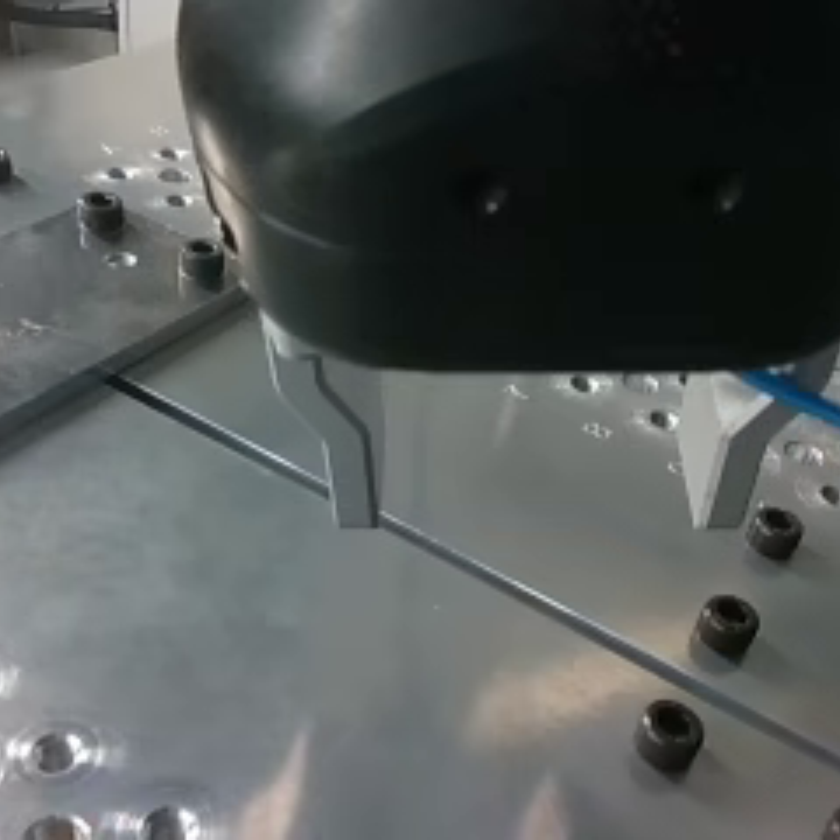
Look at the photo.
Operator: Find the true width of the bolts.
Robot: about 1.0 centimetres
Operator: What's the depth to the bolts?
Robot: about 19.1 centimetres
